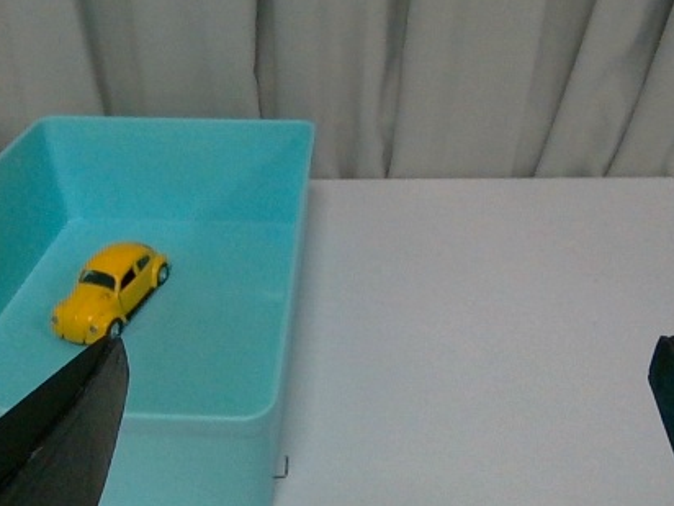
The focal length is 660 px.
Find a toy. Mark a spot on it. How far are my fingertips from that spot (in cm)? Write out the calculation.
Where the fingertips would meet: at (377, 342), depth ≈ 10.2 cm
Toy: at (126, 272), depth ≈ 45.9 cm
Ahead = object depth − fingertip depth = 45.9 − 10.2 = 35.7 cm
Right of the fingertips ≈ -14.5 cm
Down from the fingertips ≈ 2.7 cm
Total distance = √(ahead² + right² + down²) = √(35.7² + (-14.5)² + 2.7²) = 38.6 cm
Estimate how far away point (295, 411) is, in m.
0.416
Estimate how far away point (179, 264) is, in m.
0.549
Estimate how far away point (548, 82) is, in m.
0.615
